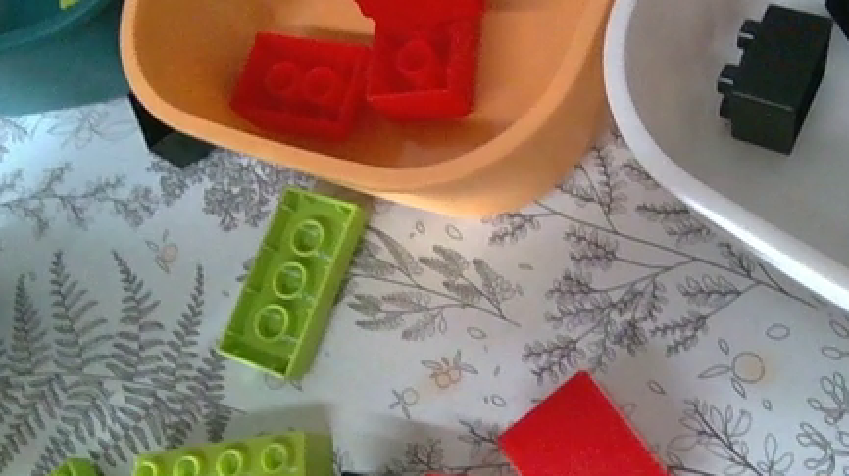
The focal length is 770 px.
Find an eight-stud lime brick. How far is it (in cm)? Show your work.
Position in the image: (277, 328)
Endpoints: (259, 369), (329, 199)
Size in pixels = sqrt((329 - 259)^2 + (369 - 199)^2) = 184 px
True size ≈ 6.4 cm
Distance from the camera = focal length * true size / size in pixels = 770 * 6.4 / 184 = 26.8 cm
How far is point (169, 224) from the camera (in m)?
0.305
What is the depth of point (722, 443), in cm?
22.3
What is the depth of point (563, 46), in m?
0.273
